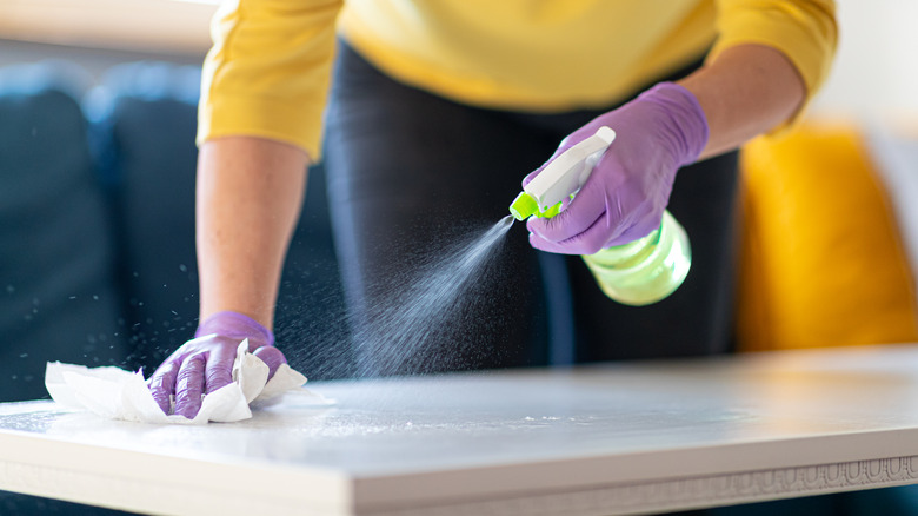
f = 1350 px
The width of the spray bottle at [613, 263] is 80 mm.
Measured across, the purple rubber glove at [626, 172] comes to 90 mm.
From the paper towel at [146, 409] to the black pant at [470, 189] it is 530 mm.
